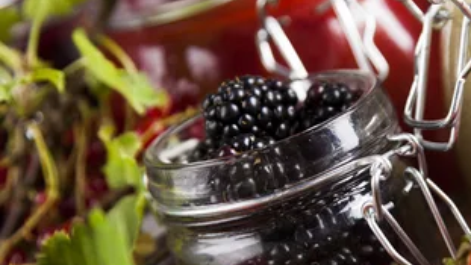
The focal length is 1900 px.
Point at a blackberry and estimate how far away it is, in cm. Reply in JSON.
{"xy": [250, 111], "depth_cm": 51.1}
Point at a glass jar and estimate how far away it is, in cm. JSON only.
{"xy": [300, 0], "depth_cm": 60.9}
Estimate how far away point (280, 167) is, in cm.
49.6
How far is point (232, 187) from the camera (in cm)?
49.9
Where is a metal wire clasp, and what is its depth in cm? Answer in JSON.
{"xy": [423, 49], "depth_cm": 51.8}
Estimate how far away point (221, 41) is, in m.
0.616
